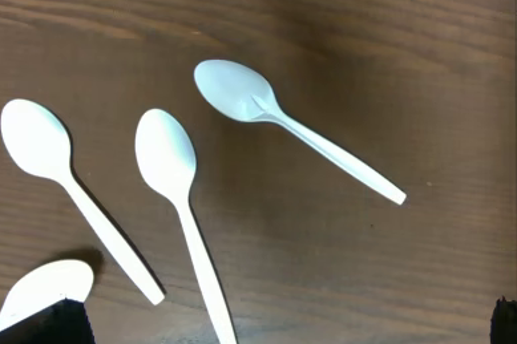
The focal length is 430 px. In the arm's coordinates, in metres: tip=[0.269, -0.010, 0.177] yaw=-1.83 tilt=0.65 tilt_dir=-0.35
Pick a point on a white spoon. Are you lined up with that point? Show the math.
White spoon: at (166, 158)
Spot straight below the gripper: (264, 279)
Offset right in the image ≈ -0.066 m
Offset up in the image ≈ 0.078 m
Image right, in the arm's axes = (cos(yaw), sin(yaw)) = (cos(-1.83), sin(-1.83)) = (-0.256, -0.967)
Image up, in the arm's axes = (-sin(yaw), cos(yaw)) = (0.967, -0.256)
Move = offset right × image right + offset up × image up = -0.066 × (-0.256, -0.967) + 0.078 × (0.967, -0.256) = (0.092, 0.044) m
Goal = tip + move = (0.269, -0.010) + (0.092, 0.044) = (0.361, 0.034) m
Length of the move = √(0.092² + 0.044²) = 0.102 m
Lined up (within 0.02 m)? 0.102 ≥ 0.02, so no
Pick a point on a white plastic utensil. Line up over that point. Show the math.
White plastic utensil: at (36, 138)
Spot straight below the gripper: (264, 279)
Offset right in the image ≈ -0.153 m
Offset up in the image ≈ 0.089 m
Image right, in the arm's axes = (cos(yaw), sin(yaw)) = (cos(-1.83), sin(-1.83)) = (-0.256, -0.967)
Image up, in the arm's axes = (-sin(yaw), cos(yaw)) = (0.967, -0.256)
Move = offset right × image right + offset up × image up = -0.153 × (-0.256, -0.967) + 0.089 × (0.967, -0.256) = (0.125, 0.125) m
Goal = tip + move = (0.269, -0.010) + (0.125, 0.125) = (0.394, 0.115) m
Length of the move = √(0.125² + 0.125²) = 0.177 m
Lined up before moving (within 0.02 m)? 0.177 ≥ 0.02, so no
